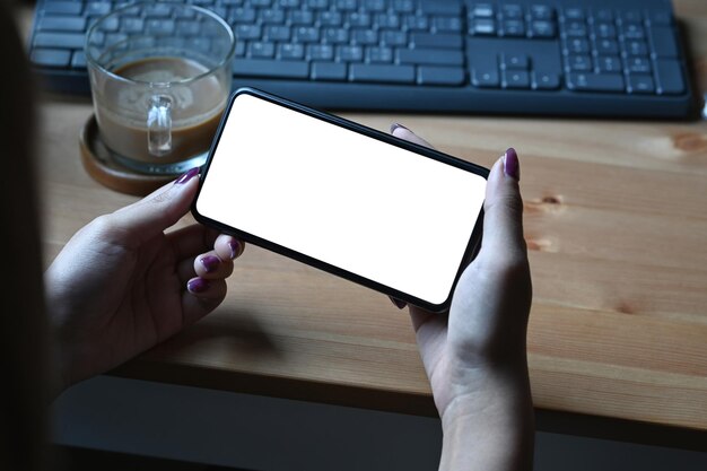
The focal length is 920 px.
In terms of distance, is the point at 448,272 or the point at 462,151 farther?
the point at 462,151

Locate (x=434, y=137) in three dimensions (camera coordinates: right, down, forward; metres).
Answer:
(0.07, -0.08, 0.77)

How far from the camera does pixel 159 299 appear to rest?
65cm

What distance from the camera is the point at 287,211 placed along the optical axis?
626 millimetres

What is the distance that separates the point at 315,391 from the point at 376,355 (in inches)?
2.0

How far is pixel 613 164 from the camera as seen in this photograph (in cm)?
76

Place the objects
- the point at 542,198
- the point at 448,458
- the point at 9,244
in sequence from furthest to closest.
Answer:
1. the point at 542,198
2. the point at 448,458
3. the point at 9,244

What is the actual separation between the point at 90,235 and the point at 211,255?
0.08 metres

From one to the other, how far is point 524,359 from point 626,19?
38 centimetres

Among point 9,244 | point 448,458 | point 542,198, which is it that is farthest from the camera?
point 542,198

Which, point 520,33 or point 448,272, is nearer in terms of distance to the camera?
point 448,272

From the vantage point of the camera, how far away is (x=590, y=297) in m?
0.67

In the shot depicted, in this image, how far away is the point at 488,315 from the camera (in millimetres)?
580

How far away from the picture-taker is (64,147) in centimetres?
75

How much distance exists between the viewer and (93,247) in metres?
0.61

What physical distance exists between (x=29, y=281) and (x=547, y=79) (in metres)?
0.57

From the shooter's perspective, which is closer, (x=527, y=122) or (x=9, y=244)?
(x=9, y=244)

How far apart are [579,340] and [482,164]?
0.17 meters

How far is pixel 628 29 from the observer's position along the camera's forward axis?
813 mm

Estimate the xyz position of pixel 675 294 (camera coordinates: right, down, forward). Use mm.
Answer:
(238, 43, 679)

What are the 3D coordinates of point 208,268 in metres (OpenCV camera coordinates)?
(-0.10, 0.02, 0.63)

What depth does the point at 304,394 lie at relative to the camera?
24.8 inches

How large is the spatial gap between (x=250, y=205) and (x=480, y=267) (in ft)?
0.54
